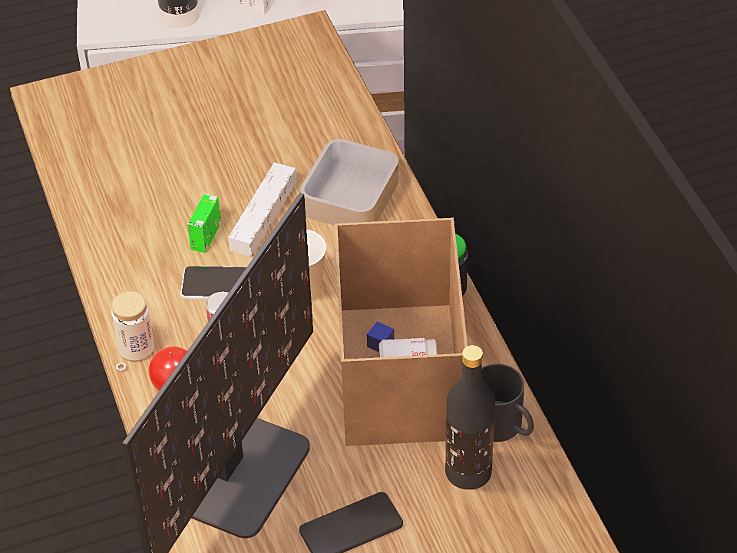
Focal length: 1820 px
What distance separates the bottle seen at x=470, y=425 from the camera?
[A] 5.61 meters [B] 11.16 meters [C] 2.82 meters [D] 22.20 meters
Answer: [C]
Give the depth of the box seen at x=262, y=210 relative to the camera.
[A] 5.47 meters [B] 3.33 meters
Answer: [B]
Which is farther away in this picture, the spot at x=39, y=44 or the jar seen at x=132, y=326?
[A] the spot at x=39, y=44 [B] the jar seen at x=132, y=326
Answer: [A]
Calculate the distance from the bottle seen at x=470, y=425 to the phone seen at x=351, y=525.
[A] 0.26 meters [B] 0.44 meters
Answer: [A]
